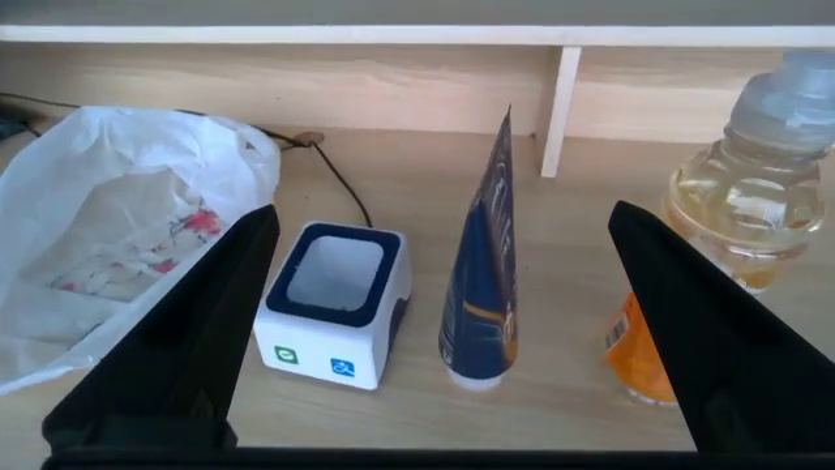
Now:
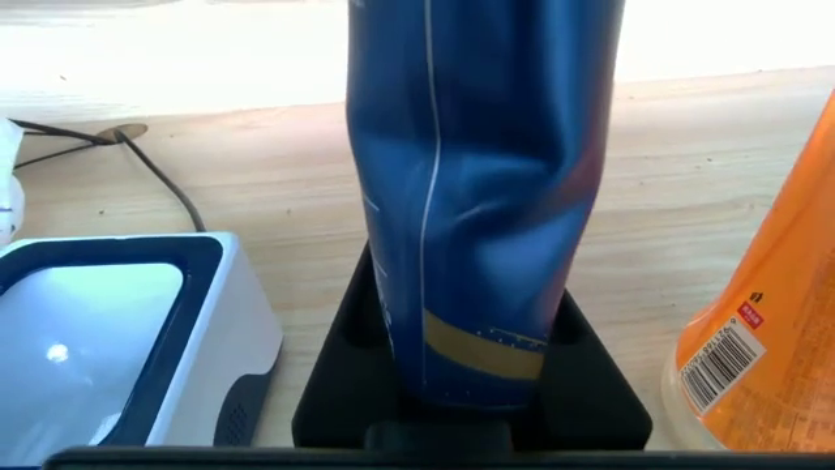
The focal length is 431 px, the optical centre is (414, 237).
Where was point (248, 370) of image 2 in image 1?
[400, 296]
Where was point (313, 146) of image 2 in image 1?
[432, 168]
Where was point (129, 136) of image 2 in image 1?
[316, 143]
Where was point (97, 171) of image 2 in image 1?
[298, 166]
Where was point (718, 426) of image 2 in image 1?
[611, 359]
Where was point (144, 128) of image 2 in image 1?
[322, 137]
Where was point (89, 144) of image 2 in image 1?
[291, 145]
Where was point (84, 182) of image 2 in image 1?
[292, 173]
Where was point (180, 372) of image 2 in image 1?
[385, 290]
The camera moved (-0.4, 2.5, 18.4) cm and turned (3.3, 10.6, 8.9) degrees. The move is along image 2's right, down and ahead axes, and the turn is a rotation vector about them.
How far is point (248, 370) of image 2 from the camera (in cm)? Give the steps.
Match in image 1: (400, 296)
Lens distortion: small
With the camera's turn undone = (400, 296) rotated by (-3.3, -10.6, -8.9) degrees = (330, 331)
Shift in x = 330 − 248 = 82 px
Pixels from centre = 330 − 414 = -84 px
Depth = (focal length × move right − pixels from centre × move ahead) / shift = (431 × (-0.4) − (-84) × 18.4) / 82 = (-172.4 − (-1545.6)) / 82 = 1373.2 / 82 = 16.7 cm
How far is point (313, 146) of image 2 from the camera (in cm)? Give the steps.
Match in image 1: (432, 168)
Lens distortion: small
With the camera's turn undone = (432, 168) rotated by (-3.3, -10.6, -8.9) degrees = (343, 197)
Shift in y = 197 − 146 = 51 px
Pixels from centre = 197 − 237 = -40 px
Depth = (focal length × move down − pixels from centre × move ahead) / shift = (431 × 2.5 − (-40) × 18.4) / 51 = (1077.5 − (-736)) / 51 = 1813.5 / 51 = 35.6 cm
